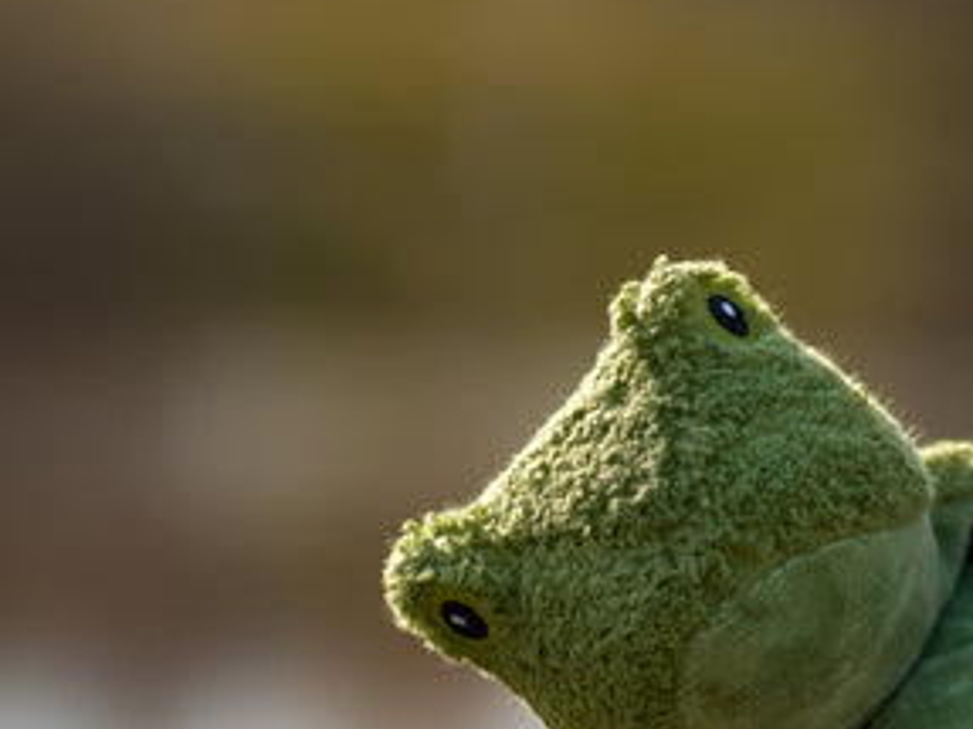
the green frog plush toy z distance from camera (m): 0.901
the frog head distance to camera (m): 0.891
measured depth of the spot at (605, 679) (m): 0.899
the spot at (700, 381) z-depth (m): 0.907
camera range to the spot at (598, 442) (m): 0.908
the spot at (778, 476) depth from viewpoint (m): 0.899
